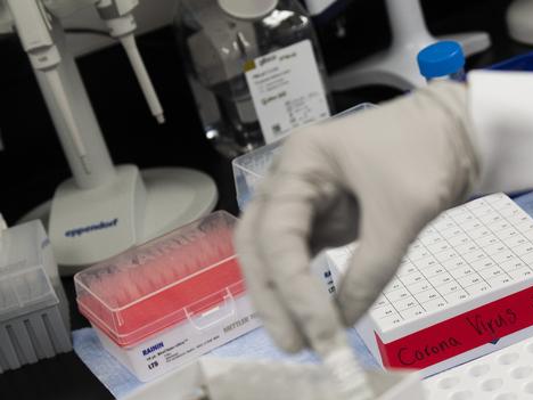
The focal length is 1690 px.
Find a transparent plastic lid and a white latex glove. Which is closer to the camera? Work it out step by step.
Transparent plastic lid: pixel (163, 282), depth ≈ 114.8 cm
White latex glove: pixel (352, 205), depth ≈ 90.1 cm
Compare the depths: 90.1 < 114.8
Answer: white latex glove
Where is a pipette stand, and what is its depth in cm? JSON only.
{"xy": [108, 187], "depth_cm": 132.8}
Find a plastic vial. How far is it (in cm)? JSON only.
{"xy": [347, 383], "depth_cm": 81.6}
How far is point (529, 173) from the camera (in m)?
0.909
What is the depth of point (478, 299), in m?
1.069
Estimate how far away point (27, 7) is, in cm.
119.2
